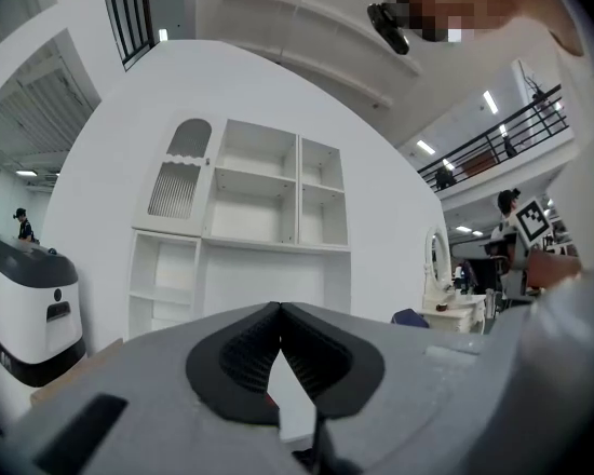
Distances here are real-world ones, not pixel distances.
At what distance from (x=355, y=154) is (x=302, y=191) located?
0.869 meters

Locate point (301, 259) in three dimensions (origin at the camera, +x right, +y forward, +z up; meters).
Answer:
(0.030, 0.984, -0.134)

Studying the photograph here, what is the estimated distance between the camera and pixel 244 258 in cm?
85.8

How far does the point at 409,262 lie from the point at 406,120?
17.430 feet

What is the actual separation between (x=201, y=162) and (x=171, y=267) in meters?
0.557

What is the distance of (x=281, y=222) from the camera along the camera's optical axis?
931mm

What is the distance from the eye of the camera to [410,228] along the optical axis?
1.506 m

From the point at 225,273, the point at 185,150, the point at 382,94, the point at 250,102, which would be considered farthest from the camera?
the point at 382,94

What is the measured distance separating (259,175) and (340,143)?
1001 millimetres

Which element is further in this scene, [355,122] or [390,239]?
[355,122]

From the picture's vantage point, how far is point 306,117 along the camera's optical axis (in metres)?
1.223

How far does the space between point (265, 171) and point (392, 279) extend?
129.7cm

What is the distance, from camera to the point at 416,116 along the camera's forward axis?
12.144 feet

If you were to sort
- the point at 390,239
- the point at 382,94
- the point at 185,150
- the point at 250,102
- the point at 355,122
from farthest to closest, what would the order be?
the point at 382,94, the point at 355,122, the point at 390,239, the point at 250,102, the point at 185,150

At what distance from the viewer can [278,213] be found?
3.193 ft

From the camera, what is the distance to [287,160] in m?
0.934

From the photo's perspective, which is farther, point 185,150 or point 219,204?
point 219,204

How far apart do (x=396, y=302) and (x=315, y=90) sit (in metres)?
2.249

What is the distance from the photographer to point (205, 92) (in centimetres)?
89.4

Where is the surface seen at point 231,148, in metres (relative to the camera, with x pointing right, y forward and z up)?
(-0.414, 0.907, 0.574)

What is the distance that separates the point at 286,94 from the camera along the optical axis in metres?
1.204

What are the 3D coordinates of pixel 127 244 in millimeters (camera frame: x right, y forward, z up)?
(-890, 609, -57)

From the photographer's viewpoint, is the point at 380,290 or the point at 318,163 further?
the point at 380,290
